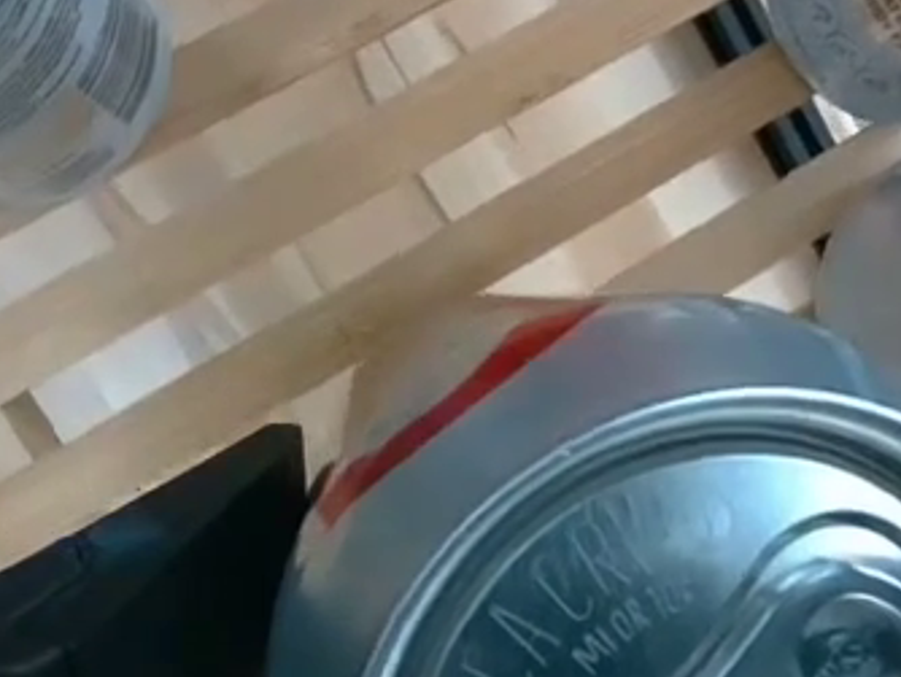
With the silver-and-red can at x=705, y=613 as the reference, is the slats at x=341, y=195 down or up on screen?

up

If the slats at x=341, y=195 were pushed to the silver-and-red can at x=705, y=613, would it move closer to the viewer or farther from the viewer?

closer

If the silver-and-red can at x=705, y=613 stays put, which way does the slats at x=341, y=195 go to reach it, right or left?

right

